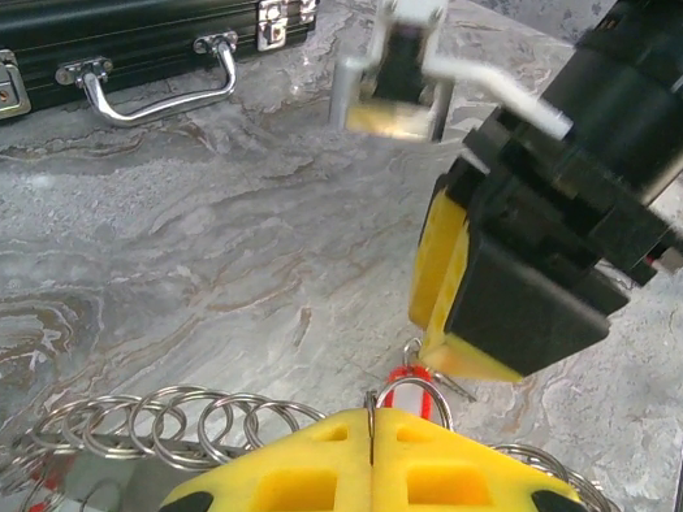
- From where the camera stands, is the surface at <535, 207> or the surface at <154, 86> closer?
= surface at <535, 207>
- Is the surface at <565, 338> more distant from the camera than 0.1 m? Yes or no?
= Yes
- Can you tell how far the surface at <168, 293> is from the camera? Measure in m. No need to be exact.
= 0.27
